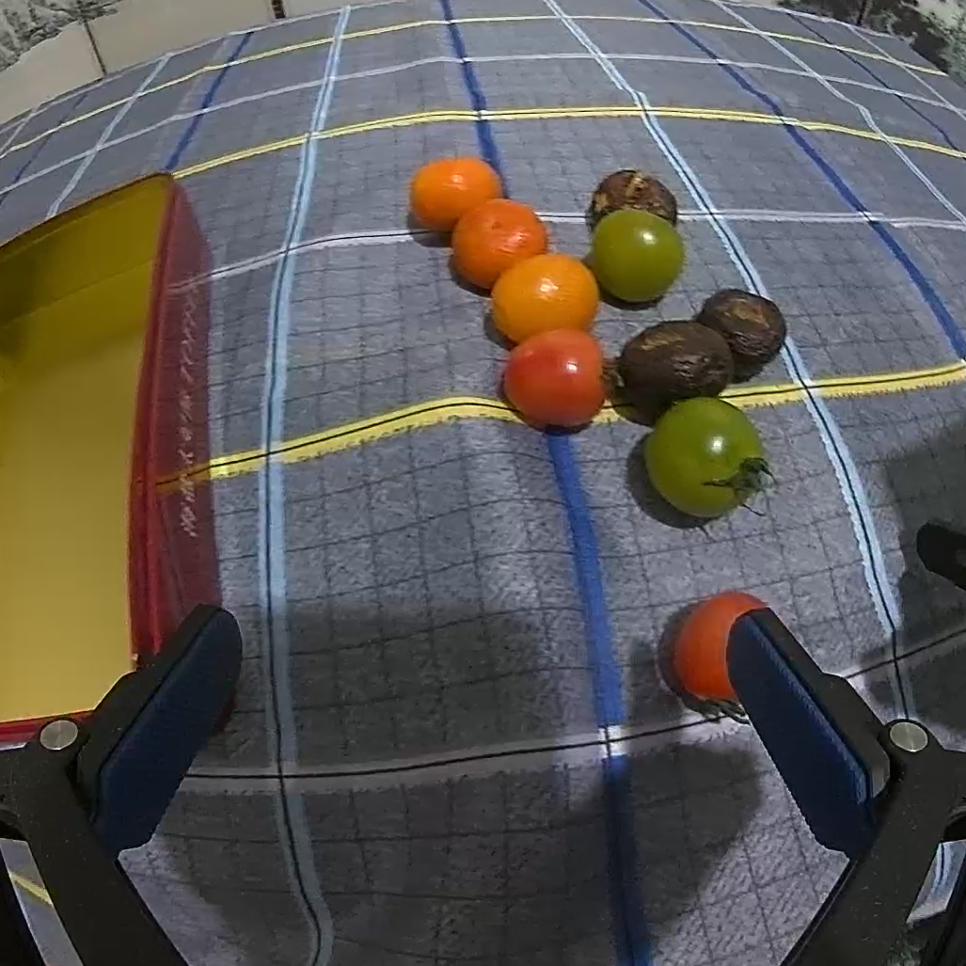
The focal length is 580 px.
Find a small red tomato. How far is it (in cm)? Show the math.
Location: (555, 371)
Edge pixels: (502, 377), (602, 377)
Span in the image = 602 − 502 = 100 px
True span ≈ 3.2 cm
Depth = focal length × true span ÷ span in the image = 580 × 3.2 ÷ 100 = 18.6 cm
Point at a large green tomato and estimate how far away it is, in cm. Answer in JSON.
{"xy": [706, 460], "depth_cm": 15.2}
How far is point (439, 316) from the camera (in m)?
0.222
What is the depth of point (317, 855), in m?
0.126
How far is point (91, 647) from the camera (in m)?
0.158
